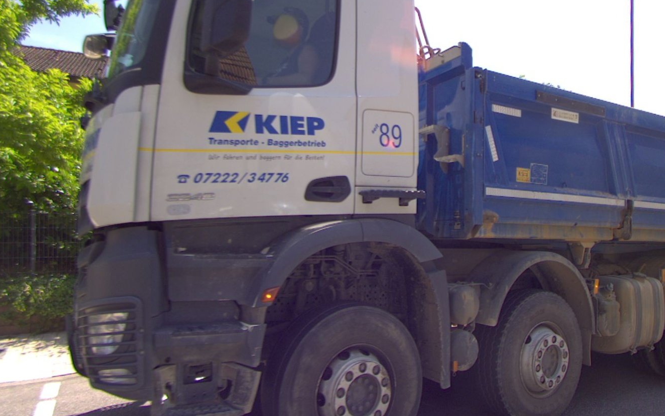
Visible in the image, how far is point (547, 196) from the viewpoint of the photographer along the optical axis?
3831 mm

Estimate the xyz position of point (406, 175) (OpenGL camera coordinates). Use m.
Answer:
(0.50, 0.21, -3.31)

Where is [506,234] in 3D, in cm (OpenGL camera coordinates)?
(134, -19, -372)

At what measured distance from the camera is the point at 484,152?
398cm

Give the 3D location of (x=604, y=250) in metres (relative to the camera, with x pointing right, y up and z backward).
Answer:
(2.55, -0.38, -4.46)

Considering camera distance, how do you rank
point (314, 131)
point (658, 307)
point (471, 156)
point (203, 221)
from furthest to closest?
point (658, 307) > point (471, 156) > point (314, 131) > point (203, 221)

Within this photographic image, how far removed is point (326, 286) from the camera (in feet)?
9.85

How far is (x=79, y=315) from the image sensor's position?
7.24m

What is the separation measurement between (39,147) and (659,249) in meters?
8.08

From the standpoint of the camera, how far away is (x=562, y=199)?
3.92 meters

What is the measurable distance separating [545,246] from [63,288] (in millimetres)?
6326

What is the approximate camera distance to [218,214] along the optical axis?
280 centimetres

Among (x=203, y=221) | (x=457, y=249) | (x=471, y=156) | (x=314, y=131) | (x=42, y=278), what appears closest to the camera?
(x=203, y=221)

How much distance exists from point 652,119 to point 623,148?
0.50 m

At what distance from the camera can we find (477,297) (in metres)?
3.70

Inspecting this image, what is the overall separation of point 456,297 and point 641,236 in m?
2.08

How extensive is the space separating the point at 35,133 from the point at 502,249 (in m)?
5.90

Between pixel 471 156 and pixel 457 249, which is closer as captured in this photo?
pixel 457 249

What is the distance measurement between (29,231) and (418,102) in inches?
318

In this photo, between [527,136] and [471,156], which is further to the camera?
[471,156]

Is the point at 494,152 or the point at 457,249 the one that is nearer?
the point at 457,249

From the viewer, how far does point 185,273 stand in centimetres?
297

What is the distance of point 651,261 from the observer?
17.9 feet
